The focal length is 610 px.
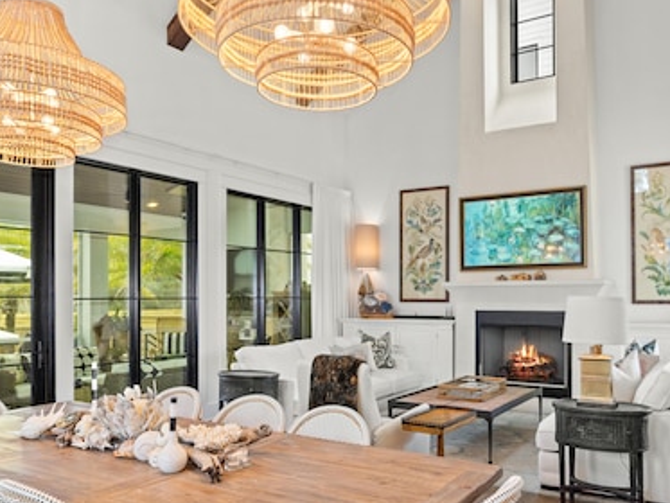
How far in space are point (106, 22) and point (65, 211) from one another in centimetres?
181

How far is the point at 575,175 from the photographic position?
6.53 m

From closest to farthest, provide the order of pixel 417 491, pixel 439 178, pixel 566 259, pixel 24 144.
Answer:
pixel 417 491, pixel 24 144, pixel 566 259, pixel 439 178

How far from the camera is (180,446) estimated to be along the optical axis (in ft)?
7.15

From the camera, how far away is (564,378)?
665 cm

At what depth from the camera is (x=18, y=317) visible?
5.04 m

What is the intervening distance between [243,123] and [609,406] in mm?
5173

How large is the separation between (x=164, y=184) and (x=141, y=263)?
86 centimetres

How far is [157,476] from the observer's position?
6.86 ft

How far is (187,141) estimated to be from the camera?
6.48 metres

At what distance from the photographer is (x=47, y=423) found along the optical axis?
2.74m

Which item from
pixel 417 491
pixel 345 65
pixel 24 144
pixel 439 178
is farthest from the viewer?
pixel 439 178

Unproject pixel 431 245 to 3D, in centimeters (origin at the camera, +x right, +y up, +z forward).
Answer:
(129, 7, 797)

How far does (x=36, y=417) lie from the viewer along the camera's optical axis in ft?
9.05

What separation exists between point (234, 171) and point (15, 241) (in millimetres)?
2545

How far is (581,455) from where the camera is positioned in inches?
150

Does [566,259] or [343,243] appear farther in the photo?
[343,243]

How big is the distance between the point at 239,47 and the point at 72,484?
5.41 ft

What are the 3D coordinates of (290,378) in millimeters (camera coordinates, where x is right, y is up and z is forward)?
(-424, -1228, 5804)

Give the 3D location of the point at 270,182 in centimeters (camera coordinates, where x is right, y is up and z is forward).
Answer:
(-77, 82, 749)

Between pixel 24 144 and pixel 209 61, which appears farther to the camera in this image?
pixel 209 61

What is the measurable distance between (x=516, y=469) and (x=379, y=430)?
1423 mm

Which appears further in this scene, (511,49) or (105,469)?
(511,49)
